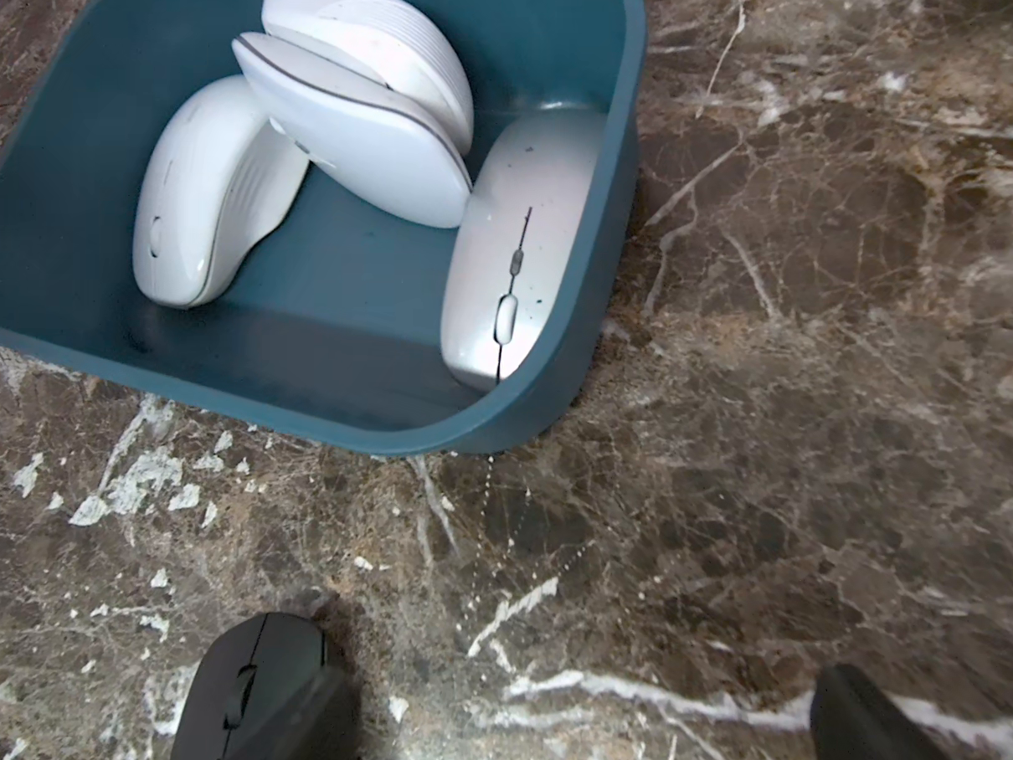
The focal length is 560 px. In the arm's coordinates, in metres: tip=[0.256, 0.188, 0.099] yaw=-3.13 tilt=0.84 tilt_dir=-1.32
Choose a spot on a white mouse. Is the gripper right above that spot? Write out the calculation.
White mouse: pixel (222, 182)
Going straight down, the gripper lands at: (650, 657)
Offset right in the image ≈ -0.169 m
Offset up in the image ≈ 0.168 m
Image right, in the arm's axes = (cos(yaw), sin(yaw)) = (cos(-3.13), sin(-3.13)) = (-1.000, -0.012)
Image up, in the arm's axes = (-sin(yaw), cos(yaw)) = (0.012, -1.000)
Move = offset right · image right + offset up · image up = -0.169 · (-1.000, -0.012) + 0.168 · (0.012, -1.000) = (0.171, -0.166) m
Target = tip + move = (0.256, 0.188) + (0.171, -0.166) = (0.427, 0.022) m
Length of the move = √(0.171² + (-0.166)²) = 0.238 m
Lined up (within 0.02 m)? 0.238 ≥ 0.02, so no
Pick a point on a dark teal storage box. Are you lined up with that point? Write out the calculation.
Dark teal storage box: pixel (311, 353)
Going straight down, the gripper lands at: (650, 657)
Offset right in the image ≈ -0.138 m
Offset up in the image ≈ 0.106 m
Image right, in the arm's axes = (cos(yaw), sin(yaw)) = (cos(-3.13), sin(-3.13)) = (-1.000, -0.012)
Image up, in the arm's axes = (-sin(yaw), cos(yaw)) = (0.012, -1.000)
Move = offset right · image right + offset up · image up = -0.138 · (-1.000, -0.012) + 0.106 · (0.012, -1.000) = (0.139, -0.104) m
Target = tip + move = (0.256, 0.188) + (0.139, -0.104) = (0.395, 0.084) m
Length of the move = √(0.139² + (-0.104)²) = 0.174 m
Lined up (within 0.02 m)? 0.174 ≥ 0.02, so no
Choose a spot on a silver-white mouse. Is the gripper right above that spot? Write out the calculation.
Silver-white mouse: pixel (528, 197)
Going straight down, the gripper lands at: (650, 657)
Offset right in the image ≈ -0.033 m
Offset up in the image ≈ 0.139 m
Image right, in the arm's axes = (cos(yaw), sin(yaw)) = (cos(-3.13), sin(-3.13)) = (-1.000, -0.012)
Image up, in the arm's axes = (-sin(yaw), cos(yaw)) = (0.012, -1.000)
Move = offset right · image right + offset up · image up = -0.033 · (-1.000, -0.012) + 0.139 · (0.012, -1.000) = (0.035, -0.139) m
Target = tip + move = (0.256, 0.188) + (0.035, -0.139) = (0.291, 0.049) m
Length of the move = √(0.035² + (-0.139)²) = 0.143 m
Lined up (within 0.02 m)? 0.143 ≥ 0.02, so no
